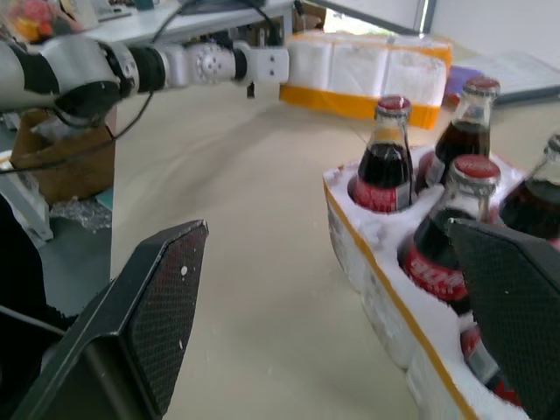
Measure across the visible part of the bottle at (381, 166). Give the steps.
Real size ≈ 8.6 cm
Edge pixels: (381, 98), (381, 212)
Size in pixels = 212 - 98 = 114 px
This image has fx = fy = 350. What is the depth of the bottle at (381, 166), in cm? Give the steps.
Distance from the camera = focal length · real size / size in pixels = 350 · 8.6 / 114 = 26.4 cm
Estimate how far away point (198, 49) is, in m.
0.477
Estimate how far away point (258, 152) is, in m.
0.529
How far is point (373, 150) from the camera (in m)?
0.264
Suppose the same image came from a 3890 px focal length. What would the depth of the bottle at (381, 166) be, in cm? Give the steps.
Distance from the camera = focal length · real size / size in pixels = 3890 · 8.6 / 114 = 293.5 cm
